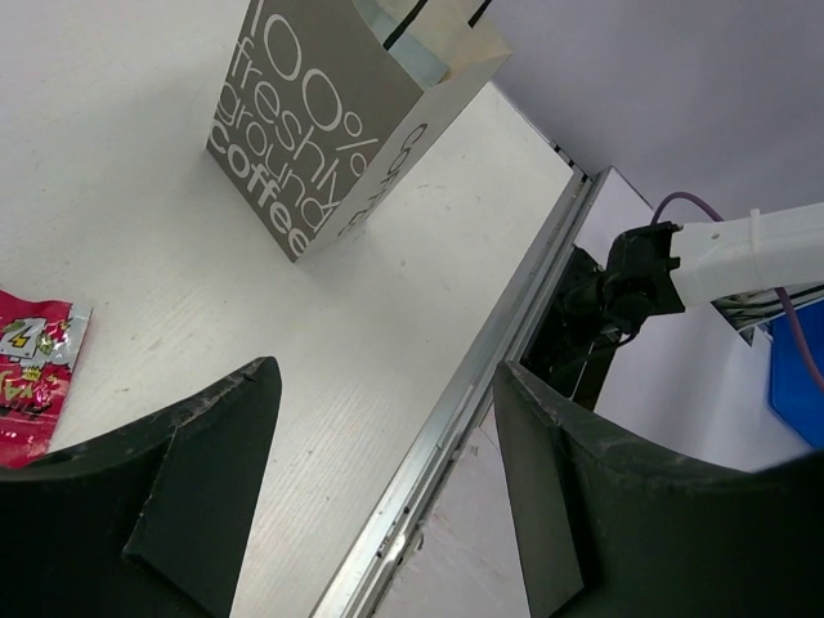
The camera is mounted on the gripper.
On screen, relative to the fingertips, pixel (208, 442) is lower.
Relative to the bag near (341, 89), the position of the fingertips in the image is lower.
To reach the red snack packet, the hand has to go left.
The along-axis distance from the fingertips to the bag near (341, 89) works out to 0.21 m.
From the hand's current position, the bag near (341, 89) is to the left.
